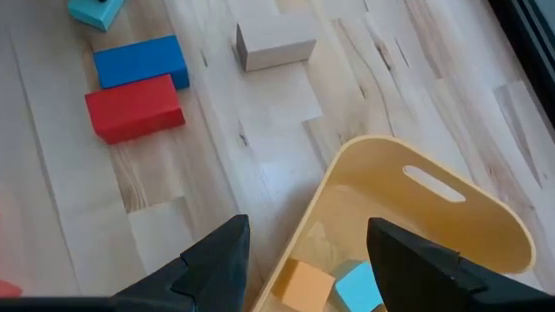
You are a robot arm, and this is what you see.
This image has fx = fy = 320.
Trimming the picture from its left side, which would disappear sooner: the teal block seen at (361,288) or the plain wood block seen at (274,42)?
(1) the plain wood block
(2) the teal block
1
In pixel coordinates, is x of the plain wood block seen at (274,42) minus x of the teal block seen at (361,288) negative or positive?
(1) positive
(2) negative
2
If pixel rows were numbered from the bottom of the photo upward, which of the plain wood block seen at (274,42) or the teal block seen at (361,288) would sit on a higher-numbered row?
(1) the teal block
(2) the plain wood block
2
